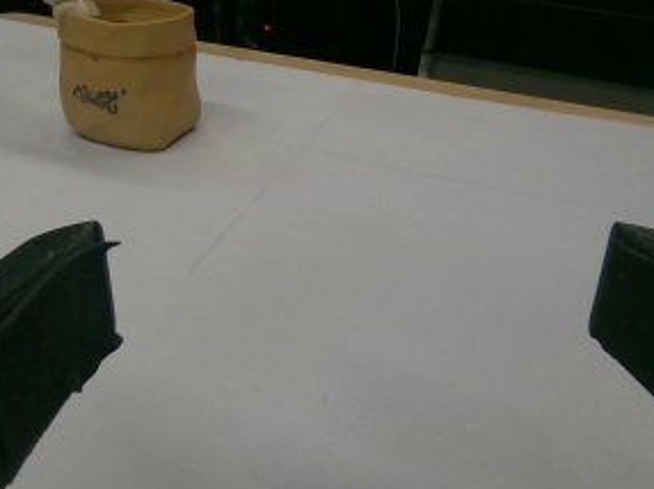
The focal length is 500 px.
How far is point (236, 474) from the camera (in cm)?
14.4
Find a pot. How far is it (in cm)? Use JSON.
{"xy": [129, 74], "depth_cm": 27.7}
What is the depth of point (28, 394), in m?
0.068
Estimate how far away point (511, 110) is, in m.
0.392
